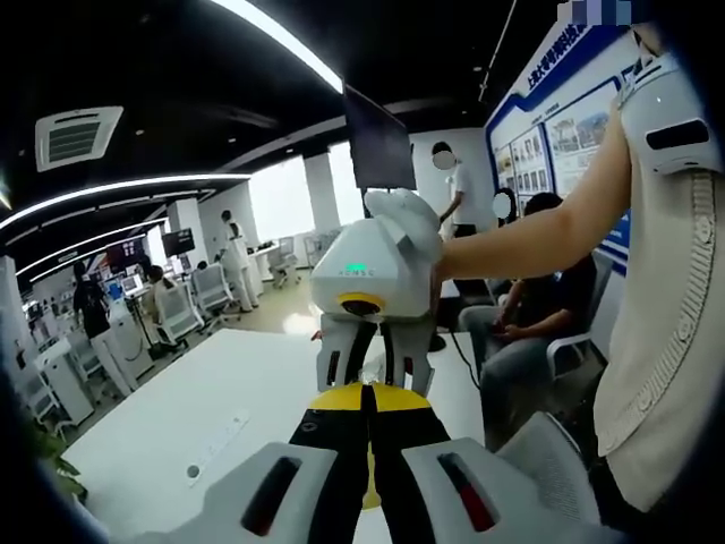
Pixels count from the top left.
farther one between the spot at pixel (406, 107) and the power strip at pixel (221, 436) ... the spot at pixel (406, 107)
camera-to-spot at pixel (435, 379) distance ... 23 in
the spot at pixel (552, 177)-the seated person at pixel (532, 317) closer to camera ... the seated person at pixel (532, 317)
